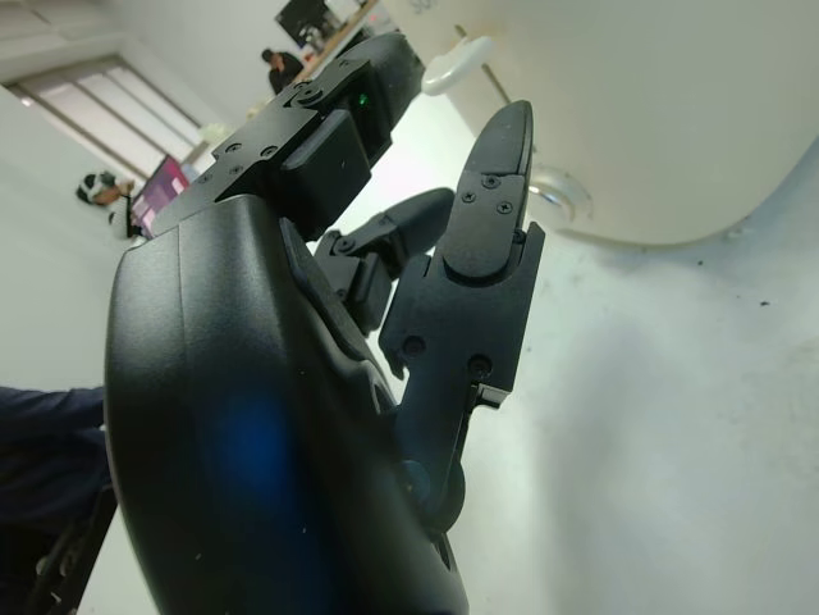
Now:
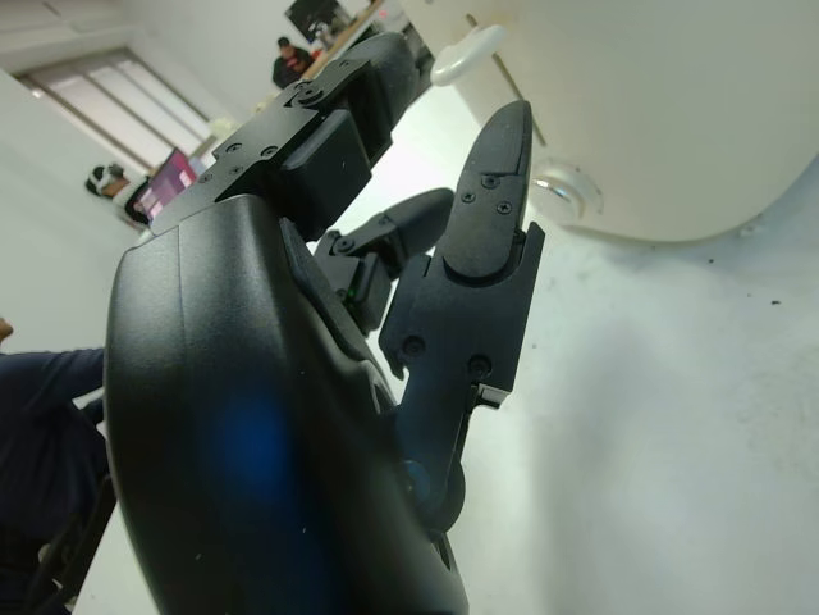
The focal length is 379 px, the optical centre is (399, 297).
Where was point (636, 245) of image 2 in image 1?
[627, 248]
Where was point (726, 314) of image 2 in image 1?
[716, 315]
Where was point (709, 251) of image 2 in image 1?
[698, 254]
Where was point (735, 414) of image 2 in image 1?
[726, 414]
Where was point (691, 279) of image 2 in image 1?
[681, 282]
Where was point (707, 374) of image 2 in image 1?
[698, 375]
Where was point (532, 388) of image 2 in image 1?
[528, 392]
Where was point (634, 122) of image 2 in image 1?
[621, 129]
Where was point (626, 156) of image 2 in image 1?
[615, 163]
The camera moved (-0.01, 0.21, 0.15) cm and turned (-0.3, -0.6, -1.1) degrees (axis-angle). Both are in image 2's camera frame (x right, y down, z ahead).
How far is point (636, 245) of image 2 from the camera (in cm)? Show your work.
Same point in image 1: (627, 248)
Lens distortion: small
With the camera's turn undone = (627, 248) rotated by (0.3, 0.6, 1.1) degrees = (634, 250)
Parallax in y = 250 - 245 = 5 px, too small to triangulate
Estimated depth ~ 18.7 cm
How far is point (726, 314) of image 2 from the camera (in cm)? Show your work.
Same point in image 1: (716, 315)
Lens distortion: small
With the camera's turn undone = (716, 315) rotated by (0.3, 0.6, 1.1) degrees = (722, 319)
Parallax in y = 319 - 314 = 5 px, too small to triangulate
Estimated depth ~ 14.4 cm
